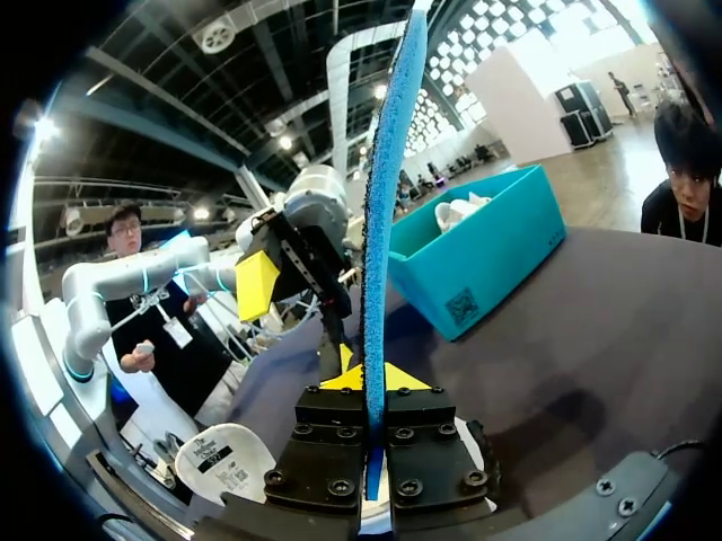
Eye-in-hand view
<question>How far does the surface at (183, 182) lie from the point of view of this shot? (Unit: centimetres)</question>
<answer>roughly 419.9 centimetres</answer>
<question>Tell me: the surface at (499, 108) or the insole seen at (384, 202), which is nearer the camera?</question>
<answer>the insole seen at (384, 202)</answer>
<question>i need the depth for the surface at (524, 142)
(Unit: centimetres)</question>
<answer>roughly 413.1 centimetres</answer>
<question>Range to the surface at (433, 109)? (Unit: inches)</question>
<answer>roughly 232.0 inches</answer>
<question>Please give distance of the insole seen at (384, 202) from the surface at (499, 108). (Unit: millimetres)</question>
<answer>roughly 6329 millimetres</answer>
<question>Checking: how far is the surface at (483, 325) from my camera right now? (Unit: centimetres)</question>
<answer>roughly 31.0 centimetres</answer>
